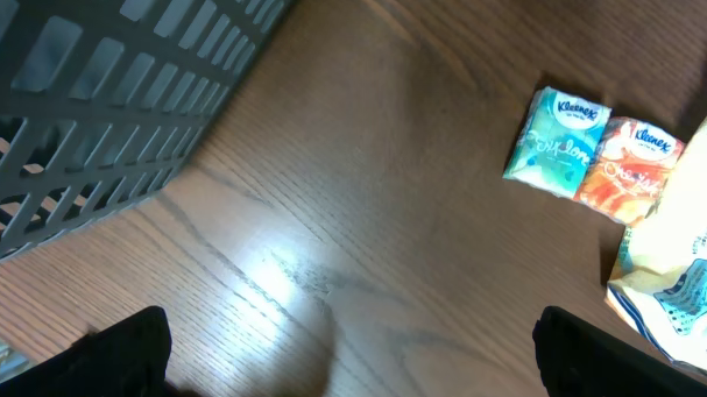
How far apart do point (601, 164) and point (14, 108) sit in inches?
13.52

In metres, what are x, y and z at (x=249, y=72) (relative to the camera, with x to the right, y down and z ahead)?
(-0.087, -0.106, 0.315)

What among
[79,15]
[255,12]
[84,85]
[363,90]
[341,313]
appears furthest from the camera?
[341,313]

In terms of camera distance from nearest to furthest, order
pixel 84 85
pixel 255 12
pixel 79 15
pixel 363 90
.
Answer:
1. pixel 79 15
2. pixel 84 85
3. pixel 255 12
4. pixel 363 90

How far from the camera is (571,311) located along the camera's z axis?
13.09 inches

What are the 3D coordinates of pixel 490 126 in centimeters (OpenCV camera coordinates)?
(11.4, -6.0, 31.5)

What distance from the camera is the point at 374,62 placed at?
1.021 feet

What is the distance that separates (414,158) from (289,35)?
0.478 feet

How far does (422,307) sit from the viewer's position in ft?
1.102

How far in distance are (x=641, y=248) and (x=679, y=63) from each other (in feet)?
0.501

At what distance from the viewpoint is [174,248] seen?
33.5cm

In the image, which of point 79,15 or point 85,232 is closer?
point 79,15

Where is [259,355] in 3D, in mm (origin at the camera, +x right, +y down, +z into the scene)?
(-87, 144, 345)

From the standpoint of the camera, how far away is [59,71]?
5.06 inches

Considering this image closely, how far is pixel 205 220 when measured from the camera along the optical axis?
0.331 meters

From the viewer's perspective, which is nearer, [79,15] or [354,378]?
[79,15]

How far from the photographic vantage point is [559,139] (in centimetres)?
28.5

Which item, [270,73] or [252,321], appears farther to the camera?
[252,321]

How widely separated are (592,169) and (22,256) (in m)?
0.494

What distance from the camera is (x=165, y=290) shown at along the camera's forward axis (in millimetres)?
340

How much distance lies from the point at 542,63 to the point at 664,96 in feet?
0.338

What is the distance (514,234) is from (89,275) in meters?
0.382

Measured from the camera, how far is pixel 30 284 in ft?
1.120
